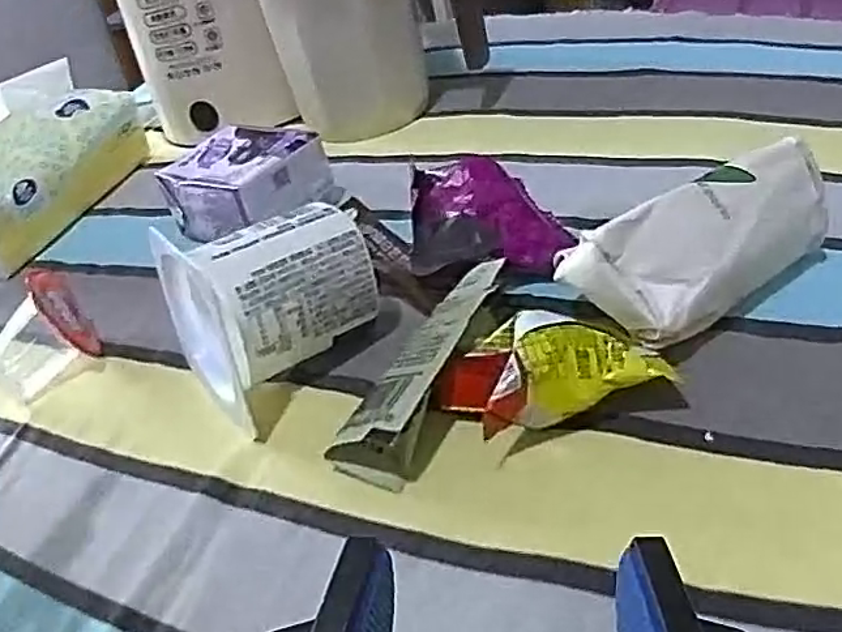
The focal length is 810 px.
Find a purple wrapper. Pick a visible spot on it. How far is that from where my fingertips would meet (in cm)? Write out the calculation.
Where the fingertips would meet: pixel (505, 584), depth ≈ 12.9 cm
Purple wrapper: pixel (471, 201), depth ≈ 27.3 cm
Ahead = object depth - fingertip depth = 27.3 - 12.9 = 14.4 cm
Right of the fingertips ≈ -1.0 cm
Down from the fingertips ≈ -9.2 cm
Straight-line distance = √(ahead² + right² + down²) = √(14.4² + (-1.0)² + (-9.2)²) = 17.1 cm
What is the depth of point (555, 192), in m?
0.342
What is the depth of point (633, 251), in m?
0.233
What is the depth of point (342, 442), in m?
0.230
